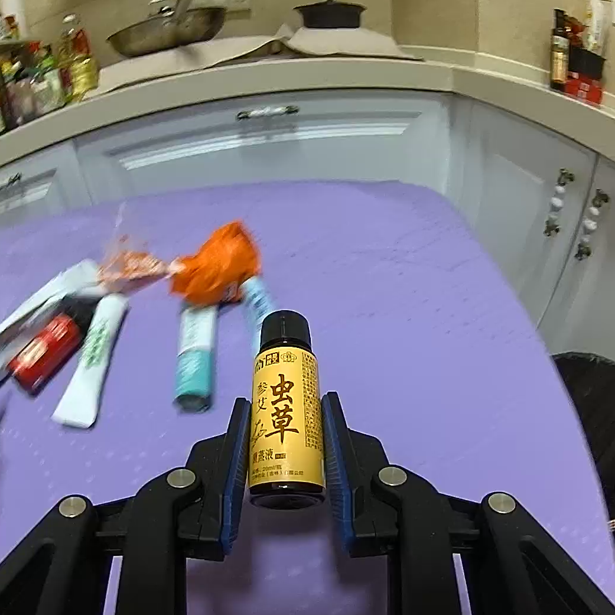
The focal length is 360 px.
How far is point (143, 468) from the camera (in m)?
0.146
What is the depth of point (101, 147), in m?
0.602
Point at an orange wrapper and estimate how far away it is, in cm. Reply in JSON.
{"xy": [209, 277], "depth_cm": 19.9}
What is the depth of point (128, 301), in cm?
23.9
